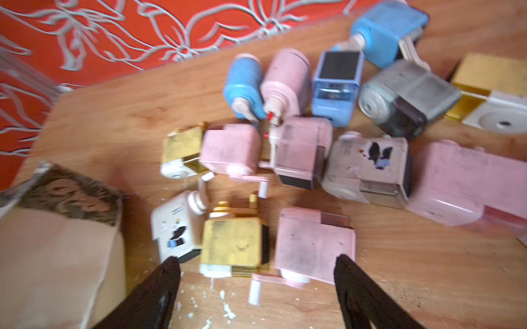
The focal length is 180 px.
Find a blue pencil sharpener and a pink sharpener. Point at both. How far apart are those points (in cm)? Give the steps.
Blue pencil sharpener: pixel (339, 69), depth ~ 24.3 cm
Pink sharpener: pixel (469, 186), depth ~ 17.9 cm
Gap across the image ~ 16.8 cm
Depth gap = 24.3 - 17.9 = 6.4 cm
Total distance = sqrt(gap across the image**2 + depth gap**2) = sqrt(16.8**2 + 6.4**2) = 18.0 cm
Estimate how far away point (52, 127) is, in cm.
54.8
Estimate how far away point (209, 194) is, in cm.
31.4
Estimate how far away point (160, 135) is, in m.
0.411
